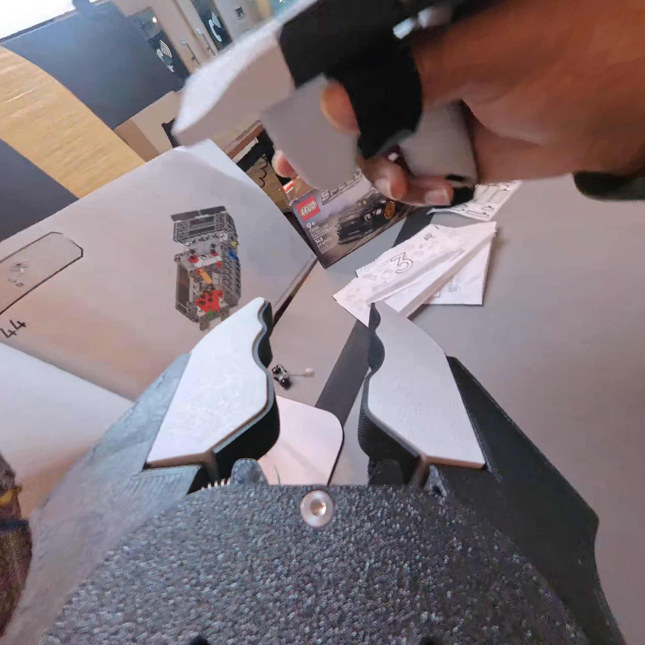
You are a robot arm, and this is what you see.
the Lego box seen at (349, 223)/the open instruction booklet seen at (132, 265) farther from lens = Lego box
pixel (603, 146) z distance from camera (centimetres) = 11.5
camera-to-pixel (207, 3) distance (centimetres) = 399.8
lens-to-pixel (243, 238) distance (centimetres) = 20.1
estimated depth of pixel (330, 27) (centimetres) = 7.7
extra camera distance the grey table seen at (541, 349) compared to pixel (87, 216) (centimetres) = 11.3
